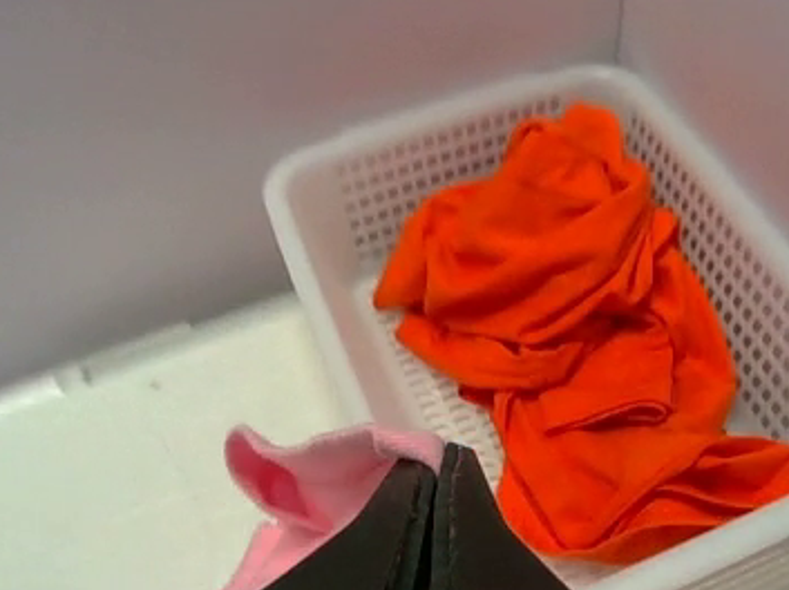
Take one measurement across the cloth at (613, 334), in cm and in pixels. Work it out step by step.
Real size ≈ 15.3 cm
Endpoints: (490, 409), (701, 282)
Apparent size = sqrt((701 - 490)^2 + (409 - 282)^2) = 246 px
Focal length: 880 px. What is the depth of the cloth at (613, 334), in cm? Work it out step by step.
Depth = focal length * real size / apparent size = 880 * 15.3 / 246 = 54.7 cm
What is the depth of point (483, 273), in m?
0.54
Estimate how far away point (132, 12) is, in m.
0.45
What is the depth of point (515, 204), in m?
0.53
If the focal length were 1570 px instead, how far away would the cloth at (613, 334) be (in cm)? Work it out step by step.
Depth = focal length * real size / apparent size = 1570 * 15.3 / 246 = 97.6 cm
